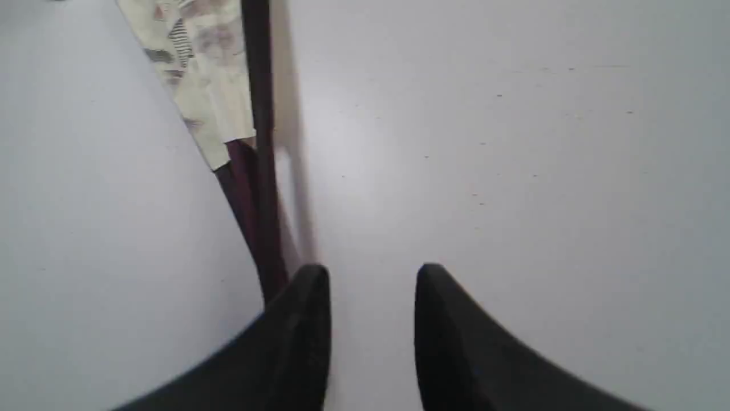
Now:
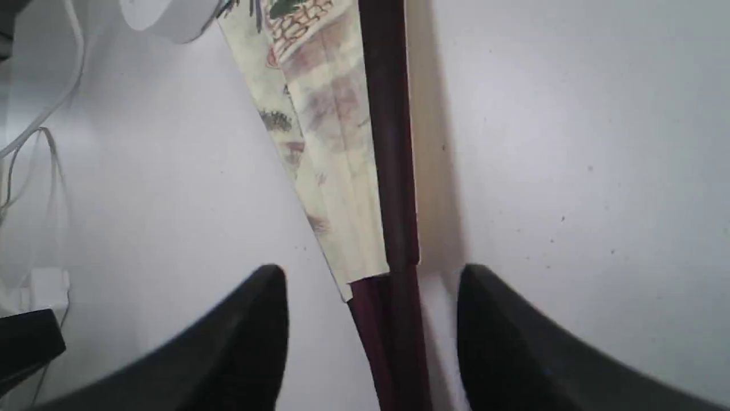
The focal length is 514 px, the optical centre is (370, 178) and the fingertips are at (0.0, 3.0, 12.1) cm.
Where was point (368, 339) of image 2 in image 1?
[236, 186]
